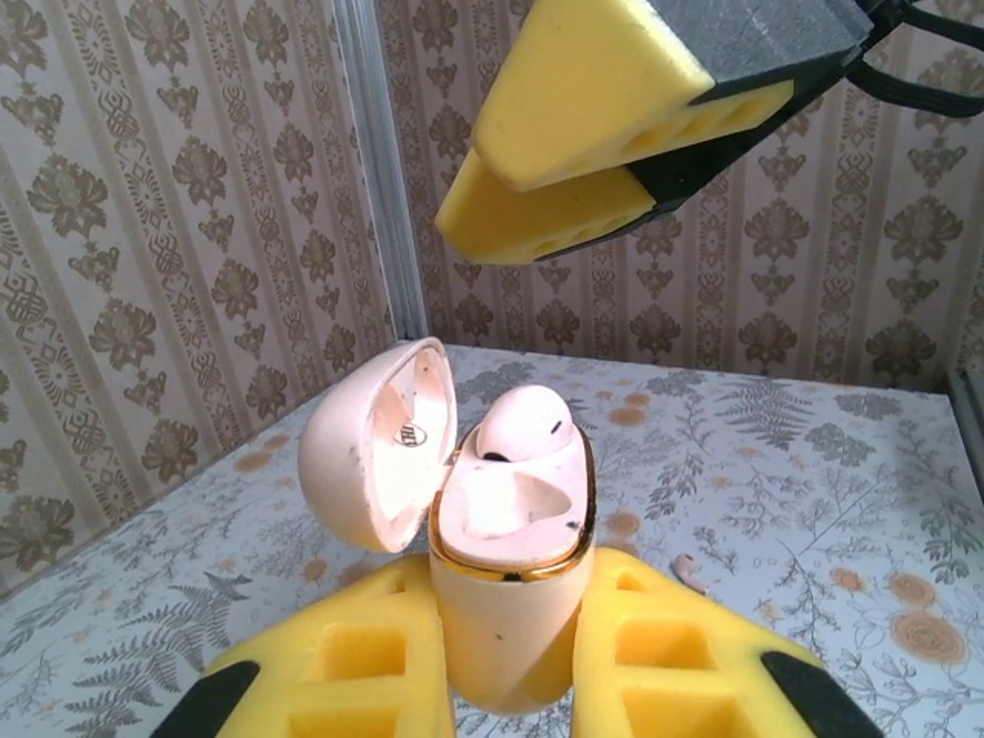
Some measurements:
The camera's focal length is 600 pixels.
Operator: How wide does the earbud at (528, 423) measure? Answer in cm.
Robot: 1.6cm
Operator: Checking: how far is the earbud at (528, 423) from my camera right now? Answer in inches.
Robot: 3.8in
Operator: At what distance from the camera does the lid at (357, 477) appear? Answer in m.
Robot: 0.069m
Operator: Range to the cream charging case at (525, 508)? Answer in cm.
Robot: 8.5cm
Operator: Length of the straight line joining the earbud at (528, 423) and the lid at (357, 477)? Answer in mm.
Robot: 35mm
